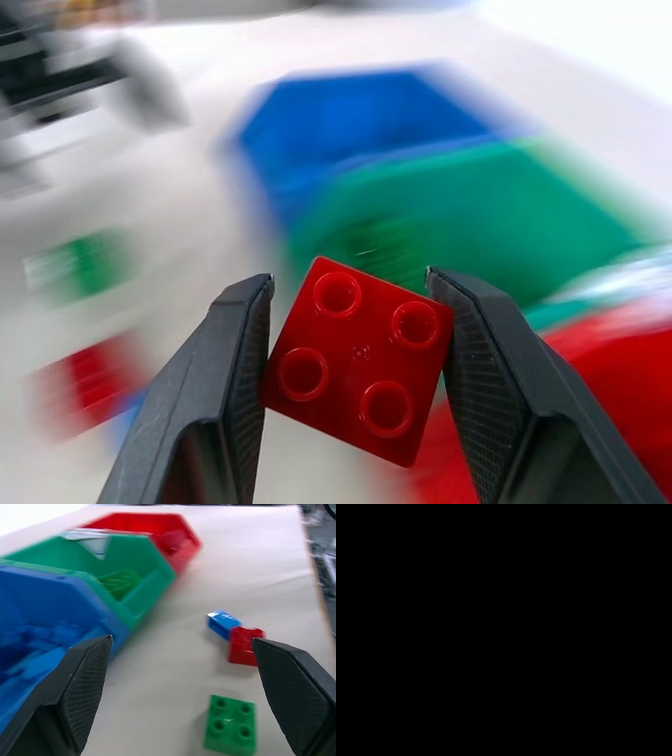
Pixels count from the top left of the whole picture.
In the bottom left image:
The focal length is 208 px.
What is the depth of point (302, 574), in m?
0.324
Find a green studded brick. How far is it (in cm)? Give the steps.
Position in the image: (231, 724)
Endpoints: (206, 722), (255, 730)
Span in pixels = √((255 - 206)² + (730 - 722)²) = 50 px
Physical span ≈ 3.1 cm
Depth = focal length × physical span / span in pixels = 208 × 3.1 / 50 = 12.9 cm
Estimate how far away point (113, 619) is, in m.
0.189
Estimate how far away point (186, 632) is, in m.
0.239
